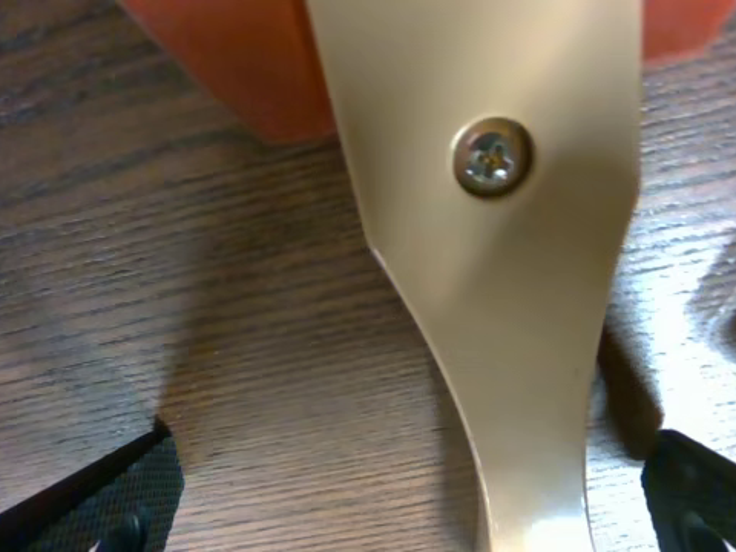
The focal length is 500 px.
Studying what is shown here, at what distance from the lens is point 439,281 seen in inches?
2.52

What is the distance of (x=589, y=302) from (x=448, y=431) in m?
0.043

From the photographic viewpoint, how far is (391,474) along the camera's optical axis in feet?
0.328

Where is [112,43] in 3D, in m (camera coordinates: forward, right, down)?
(0.069, -0.034, -0.031)

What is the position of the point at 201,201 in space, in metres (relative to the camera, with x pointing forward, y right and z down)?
(0.078, -0.025, -0.011)

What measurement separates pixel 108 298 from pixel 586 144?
7.7 cm

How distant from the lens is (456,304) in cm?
6.6

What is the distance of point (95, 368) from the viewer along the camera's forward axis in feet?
0.302

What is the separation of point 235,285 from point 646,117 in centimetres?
6.8

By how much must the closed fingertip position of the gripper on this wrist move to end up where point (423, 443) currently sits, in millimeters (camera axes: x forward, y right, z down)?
(2, 4, -2)

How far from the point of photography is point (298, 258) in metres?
0.081

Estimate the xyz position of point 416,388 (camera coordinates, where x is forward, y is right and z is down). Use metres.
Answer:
(0.091, 0.009, 0.021)

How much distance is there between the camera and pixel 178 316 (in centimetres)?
8.6

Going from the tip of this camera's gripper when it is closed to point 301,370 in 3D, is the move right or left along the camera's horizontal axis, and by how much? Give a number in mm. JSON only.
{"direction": "left", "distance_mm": 19}

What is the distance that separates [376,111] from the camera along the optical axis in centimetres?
5.5

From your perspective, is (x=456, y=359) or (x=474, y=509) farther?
(x=474, y=509)

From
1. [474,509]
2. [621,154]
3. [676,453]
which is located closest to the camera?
[621,154]

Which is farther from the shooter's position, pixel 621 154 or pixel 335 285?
pixel 335 285

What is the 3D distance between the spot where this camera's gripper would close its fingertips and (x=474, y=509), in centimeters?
2.3

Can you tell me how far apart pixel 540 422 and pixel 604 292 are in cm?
2.3

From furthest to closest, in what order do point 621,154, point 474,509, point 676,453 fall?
point 474,509 > point 676,453 > point 621,154

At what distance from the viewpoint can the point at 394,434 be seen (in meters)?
0.096

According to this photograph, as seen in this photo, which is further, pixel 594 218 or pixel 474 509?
pixel 474 509

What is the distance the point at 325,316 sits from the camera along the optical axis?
8.5 cm
